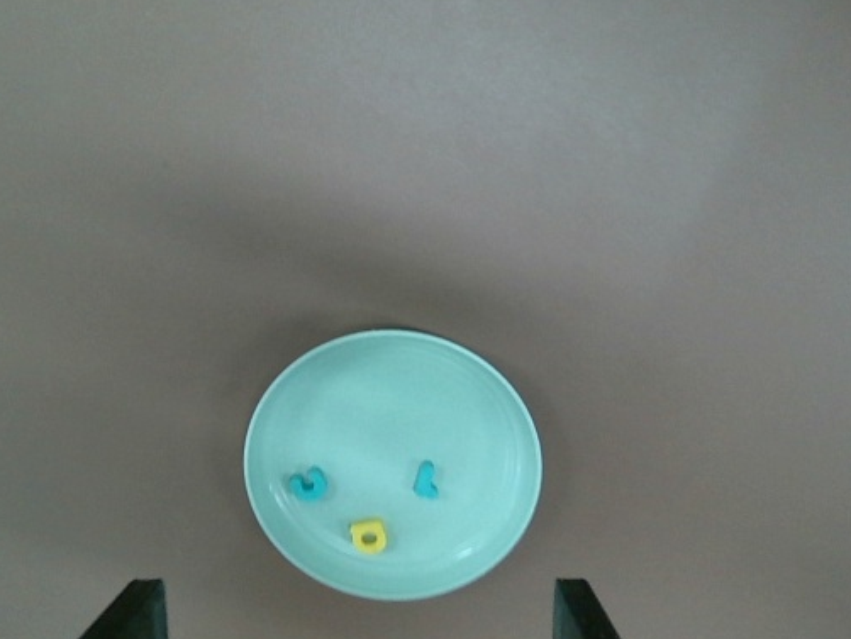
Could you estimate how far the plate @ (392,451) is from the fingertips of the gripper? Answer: 29.3 cm.
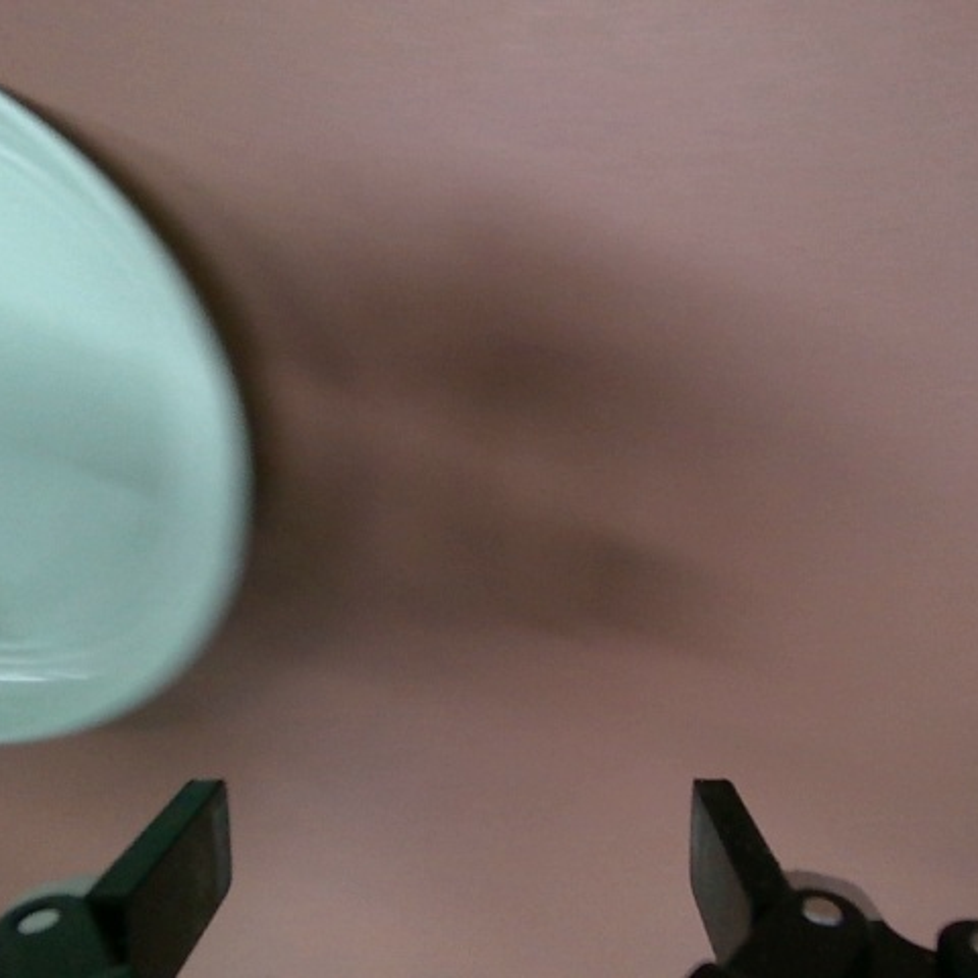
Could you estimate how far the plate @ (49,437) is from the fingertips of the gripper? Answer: 16.0 cm.
